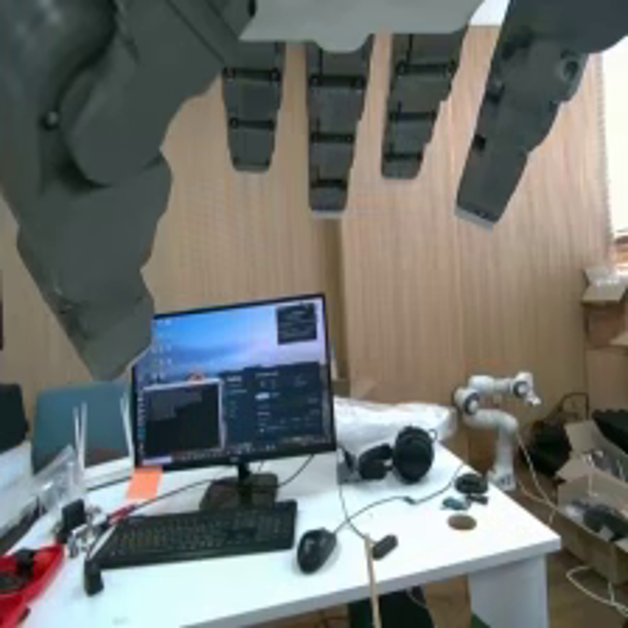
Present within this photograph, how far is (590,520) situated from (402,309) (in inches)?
52.92

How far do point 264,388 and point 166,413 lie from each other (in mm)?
269

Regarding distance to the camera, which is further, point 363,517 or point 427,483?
point 427,483

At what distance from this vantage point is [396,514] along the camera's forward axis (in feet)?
2.893

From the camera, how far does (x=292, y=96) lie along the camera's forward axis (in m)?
2.846

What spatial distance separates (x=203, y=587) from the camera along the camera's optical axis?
721 millimetres

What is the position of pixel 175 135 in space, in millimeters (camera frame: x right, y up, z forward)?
(-1020, 951, 2727)

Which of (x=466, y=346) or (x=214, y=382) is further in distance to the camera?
(x=466, y=346)

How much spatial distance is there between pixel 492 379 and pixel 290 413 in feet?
6.793

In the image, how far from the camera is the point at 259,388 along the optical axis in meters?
1.035

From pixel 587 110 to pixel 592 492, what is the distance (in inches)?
87.91

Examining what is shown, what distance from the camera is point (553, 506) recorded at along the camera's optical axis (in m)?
2.428

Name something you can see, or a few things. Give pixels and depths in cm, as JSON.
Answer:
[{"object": "headset", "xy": [413, 452], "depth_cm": 100.9}, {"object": "mouse", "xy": [318, 550], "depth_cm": 74.1}, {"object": "monitor", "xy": [259, 399], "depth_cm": 103.2}, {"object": "white desk", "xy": [211, 595], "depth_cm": 69.7}]

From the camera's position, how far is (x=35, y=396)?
2562 mm

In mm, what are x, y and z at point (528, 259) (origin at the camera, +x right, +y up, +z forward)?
(1603, 307, 2911)

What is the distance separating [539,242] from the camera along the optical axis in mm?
2924

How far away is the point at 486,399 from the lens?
2.816 meters

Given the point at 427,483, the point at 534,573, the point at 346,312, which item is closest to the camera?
the point at 534,573
